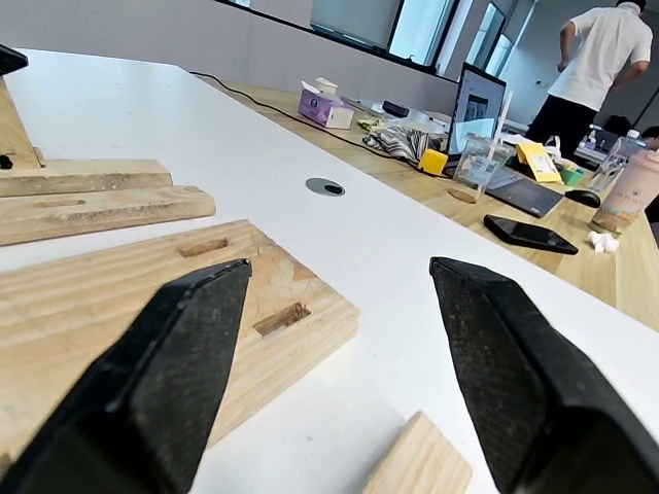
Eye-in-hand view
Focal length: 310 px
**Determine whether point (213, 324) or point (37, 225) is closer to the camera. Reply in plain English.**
Closer: point (213, 324)

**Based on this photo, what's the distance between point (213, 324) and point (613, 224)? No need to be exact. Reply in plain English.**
It comes to 89 centimeters.

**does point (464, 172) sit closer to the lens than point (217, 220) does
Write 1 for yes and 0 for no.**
0

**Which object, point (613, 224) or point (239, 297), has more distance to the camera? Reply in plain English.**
I'd go with point (613, 224).

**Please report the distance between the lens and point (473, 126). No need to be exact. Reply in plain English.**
83 centimeters.

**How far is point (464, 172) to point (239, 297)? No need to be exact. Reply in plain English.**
Estimated: 63 centimeters.

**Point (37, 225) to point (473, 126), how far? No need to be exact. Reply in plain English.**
roughly 90 centimeters

